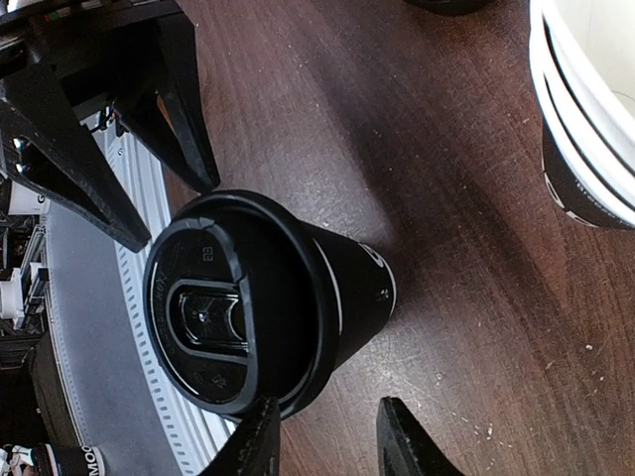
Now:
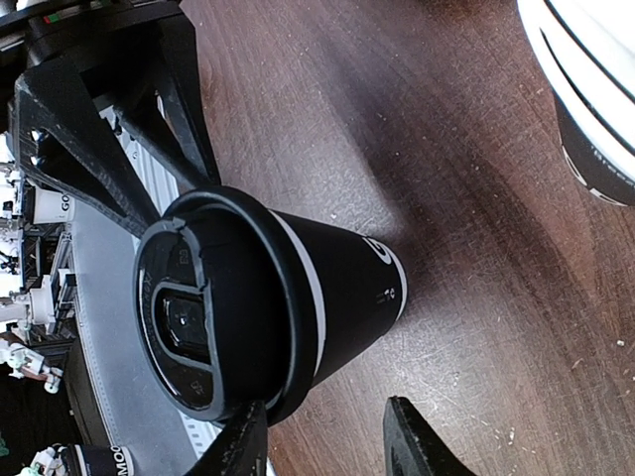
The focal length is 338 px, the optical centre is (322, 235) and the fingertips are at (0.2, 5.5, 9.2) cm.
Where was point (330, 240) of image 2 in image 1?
[336, 244]
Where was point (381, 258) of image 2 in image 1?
[376, 262]
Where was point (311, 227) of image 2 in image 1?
[318, 232]
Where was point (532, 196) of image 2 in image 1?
[513, 215]
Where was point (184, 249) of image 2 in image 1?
[208, 246]
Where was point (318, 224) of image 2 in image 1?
[322, 230]
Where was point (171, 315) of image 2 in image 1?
[187, 312]
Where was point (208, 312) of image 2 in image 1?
[246, 304]
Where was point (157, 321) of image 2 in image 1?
[171, 318]
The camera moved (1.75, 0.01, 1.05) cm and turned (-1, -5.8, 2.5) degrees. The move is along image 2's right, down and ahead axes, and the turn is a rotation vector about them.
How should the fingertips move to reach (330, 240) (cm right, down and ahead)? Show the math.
Match in image 1: (336, 244)
Lens distortion: small
With the camera's turn undone = (336, 244) rotated by (1, 5.8, -2.5) degrees = (371, 237)
Parallax in x = 371 - 330 = 41 px
Pixels from centre = 371 - 322 = 49 px
Depth = (focal length * move right - pixels from centre * move ahead) / parallax = (338 * 1.75 - 49 * 1.05) / 41 = (591.5 - 51.45) / 41 = 540.05 / 41 = 13.2 cm
Right of the camera = (x - centre x) * depth / focal length = (330 - 322) * 13.2 / 338 = 0.3 cm
Down from the camera = (y - centre y) * depth / focal length = (240 - 235) * 13.2 / 338 = 0.2 cm
Offset = (right, down, depth) - fingertips = (0.3, 0.2, 13.2) - (0.2, 5.5, 9.2) = (0.1, -5.3, 4.0) cm
Between the fingers? no
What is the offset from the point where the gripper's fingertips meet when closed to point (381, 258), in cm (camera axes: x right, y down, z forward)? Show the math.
Match in image 1: (376, 262)
Lens distortion: small
With the camera's turn undone = (376, 262) rotated by (1, 5.8, -2.5) degrees = (413, 253)
Parallax in x = 413 - 381 = 32 px
Pixels from centre = 413 - 322 = 91 px
Depth = (focal length * move right - pixels from centre * move ahead) / parallax = (338 * 1.75 - 91 * 1.05) / 32 = (591.5 - 95.55) / 32 = 495.95 / 32 = 15.5 cm
Right of the camera = (x - centre x) * depth / focal length = (381 - 322) * 15.5 / 338 = 2.7 cm
Down from the camera = (y - centre y) * depth / focal length = (258 - 235) * 15.5 / 338 = 1.1 cm
Offset = (right, down, depth) - fingertips = (2.7, 1.1, 15.5) - (0.2, 5.5, 9.2) = (2.5, -4.4, 6.3) cm
Between the fingers? no
